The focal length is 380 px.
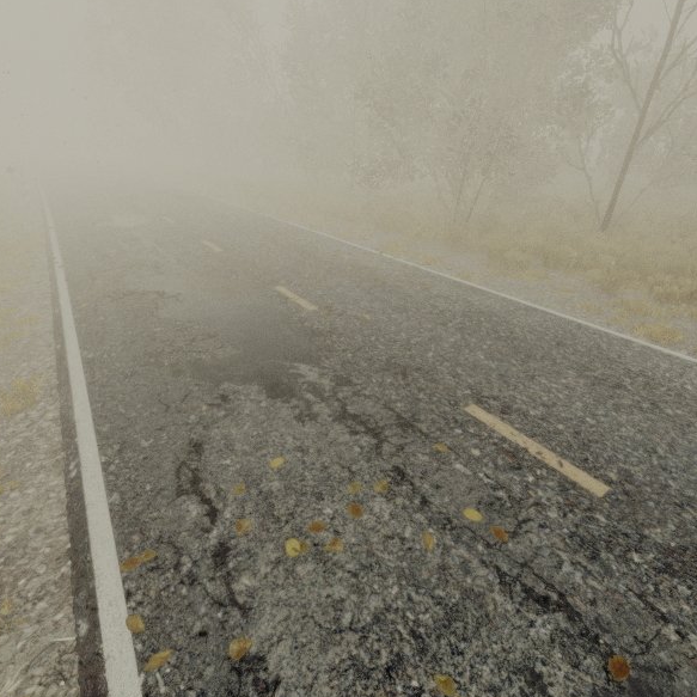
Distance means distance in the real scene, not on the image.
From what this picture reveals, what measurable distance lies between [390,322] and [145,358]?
3789 millimetres

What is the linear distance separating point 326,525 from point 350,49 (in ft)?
72.1

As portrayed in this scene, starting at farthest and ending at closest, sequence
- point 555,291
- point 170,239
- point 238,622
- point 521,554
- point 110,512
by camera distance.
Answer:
point 170,239 → point 555,291 → point 110,512 → point 521,554 → point 238,622

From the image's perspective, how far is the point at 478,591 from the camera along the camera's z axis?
2636 millimetres

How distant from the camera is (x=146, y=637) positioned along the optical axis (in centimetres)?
253

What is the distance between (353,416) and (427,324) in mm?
2654

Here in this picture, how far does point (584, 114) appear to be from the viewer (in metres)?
13.3

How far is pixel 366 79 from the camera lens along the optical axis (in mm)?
15563

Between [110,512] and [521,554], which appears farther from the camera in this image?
[110,512]

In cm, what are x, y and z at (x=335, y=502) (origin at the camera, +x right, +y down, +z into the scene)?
(-11, 133, 332)

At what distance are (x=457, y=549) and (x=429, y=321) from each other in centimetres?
410

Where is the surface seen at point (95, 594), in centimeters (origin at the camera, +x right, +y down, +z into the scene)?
(-183, 178, 281)

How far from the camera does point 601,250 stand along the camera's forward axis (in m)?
10.7

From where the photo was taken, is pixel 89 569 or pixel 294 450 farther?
pixel 294 450

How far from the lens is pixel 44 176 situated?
107 ft

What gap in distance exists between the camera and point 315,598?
2.66 meters

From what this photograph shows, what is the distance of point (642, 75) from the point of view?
1834 centimetres

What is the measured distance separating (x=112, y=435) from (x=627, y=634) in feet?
15.7

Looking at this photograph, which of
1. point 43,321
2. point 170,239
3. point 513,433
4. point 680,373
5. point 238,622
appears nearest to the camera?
point 238,622

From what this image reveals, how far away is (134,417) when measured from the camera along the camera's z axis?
14.7 ft

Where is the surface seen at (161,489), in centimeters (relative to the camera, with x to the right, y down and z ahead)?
(-171, 130, 356)

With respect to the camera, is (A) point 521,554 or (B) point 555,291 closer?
(A) point 521,554

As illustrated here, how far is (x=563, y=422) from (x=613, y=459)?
1.93ft
